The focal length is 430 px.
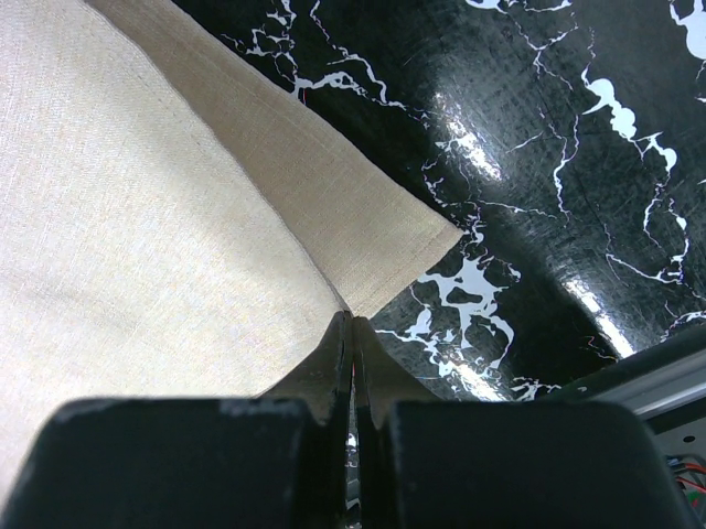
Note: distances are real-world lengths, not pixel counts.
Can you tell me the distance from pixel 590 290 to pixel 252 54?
0.186 meters

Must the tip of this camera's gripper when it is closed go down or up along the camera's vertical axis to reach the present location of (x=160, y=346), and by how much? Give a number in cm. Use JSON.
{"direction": "down", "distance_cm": 2.5}

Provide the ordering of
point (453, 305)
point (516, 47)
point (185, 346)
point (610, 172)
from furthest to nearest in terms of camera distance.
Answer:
1. point (185, 346)
2. point (453, 305)
3. point (610, 172)
4. point (516, 47)

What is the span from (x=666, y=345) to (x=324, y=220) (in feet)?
0.636

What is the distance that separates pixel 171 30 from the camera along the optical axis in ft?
0.526

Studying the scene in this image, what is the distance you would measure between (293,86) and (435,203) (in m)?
0.077

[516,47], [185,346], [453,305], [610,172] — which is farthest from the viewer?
[185,346]

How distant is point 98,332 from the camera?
24.5 centimetres

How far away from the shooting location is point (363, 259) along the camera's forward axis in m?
0.208

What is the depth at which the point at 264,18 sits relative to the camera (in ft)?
0.517

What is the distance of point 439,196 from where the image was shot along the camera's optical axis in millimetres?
190

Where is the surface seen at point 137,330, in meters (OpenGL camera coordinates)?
(-0.124, -0.034, -0.242)

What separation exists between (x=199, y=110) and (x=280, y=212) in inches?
2.10

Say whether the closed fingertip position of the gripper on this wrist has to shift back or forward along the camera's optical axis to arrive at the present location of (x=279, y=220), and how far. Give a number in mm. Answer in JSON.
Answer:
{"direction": "forward", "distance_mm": 49}

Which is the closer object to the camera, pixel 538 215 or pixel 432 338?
pixel 538 215

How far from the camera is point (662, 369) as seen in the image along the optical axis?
253 mm

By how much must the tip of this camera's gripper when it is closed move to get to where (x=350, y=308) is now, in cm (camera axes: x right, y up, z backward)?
(-0.2, -0.1, -7.4)

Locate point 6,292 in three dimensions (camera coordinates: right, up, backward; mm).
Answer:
(-193, -13, -234)

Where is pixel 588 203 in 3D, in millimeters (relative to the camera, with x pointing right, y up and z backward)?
(101, 29, -187)

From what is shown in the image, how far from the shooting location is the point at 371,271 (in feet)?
0.694

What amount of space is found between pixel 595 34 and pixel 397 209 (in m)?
0.097

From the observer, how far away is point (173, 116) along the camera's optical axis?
17.6cm

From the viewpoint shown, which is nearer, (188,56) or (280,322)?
(188,56)

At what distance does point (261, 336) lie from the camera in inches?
9.22

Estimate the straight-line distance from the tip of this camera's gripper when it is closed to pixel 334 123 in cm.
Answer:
8.4

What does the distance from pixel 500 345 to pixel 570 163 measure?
0.335 feet
